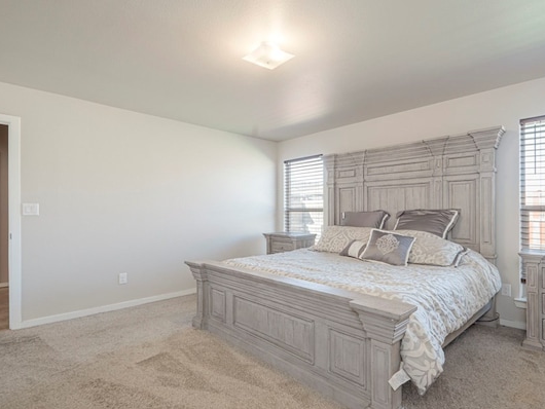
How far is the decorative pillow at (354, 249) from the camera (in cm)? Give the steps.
Endpoints: (339, 254), (366, 243)
True size: about 28.4 cm
Size in the image = sqrt((366 - 339)^2 + (254 - 243)^2) = 29 px
Focal length: about 320 px
Depth = focal length * true size / size in the image = 320 * 28.4 / 29 = 313.4 cm
